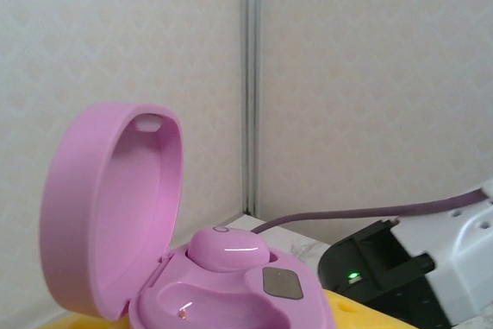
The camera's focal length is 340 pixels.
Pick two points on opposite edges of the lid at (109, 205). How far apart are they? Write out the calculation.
Real size ≈ 3.6 cm
Endpoints: (88, 313), (130, 103)
Apparent size = √((130 - 88)² + (313 - 103)²) = 214 px
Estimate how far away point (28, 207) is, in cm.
52.8
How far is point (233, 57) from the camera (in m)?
0.793
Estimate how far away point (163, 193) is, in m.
0.098
